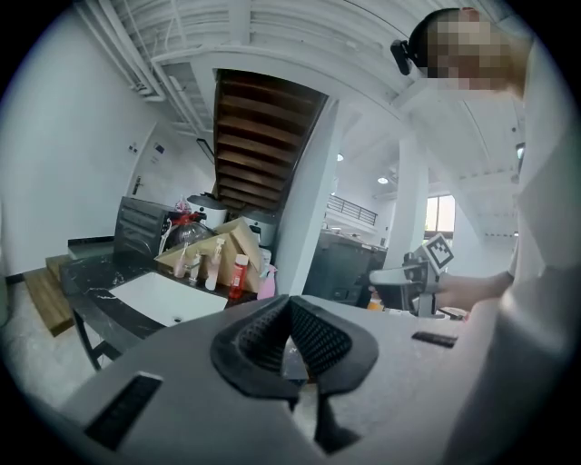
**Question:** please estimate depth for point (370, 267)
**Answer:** 1.243 m.

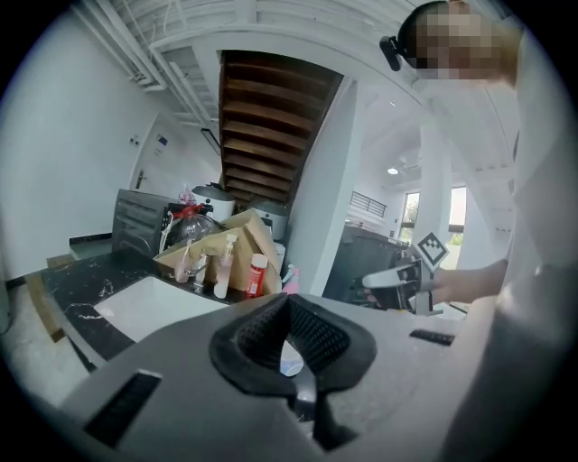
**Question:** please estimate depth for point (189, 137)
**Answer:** 2.397 m.

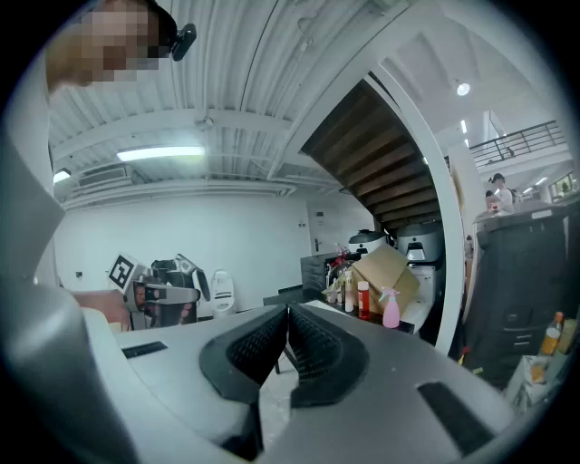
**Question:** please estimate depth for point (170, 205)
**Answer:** 2.120 m.

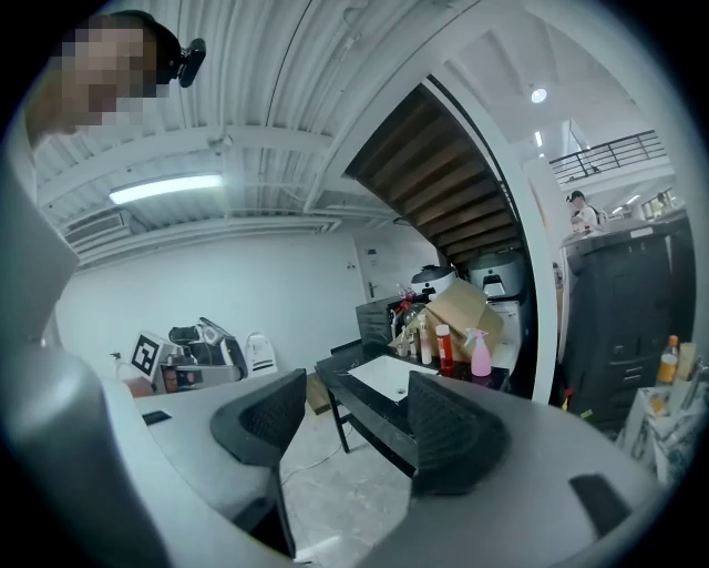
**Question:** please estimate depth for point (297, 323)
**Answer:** 2.575 m.

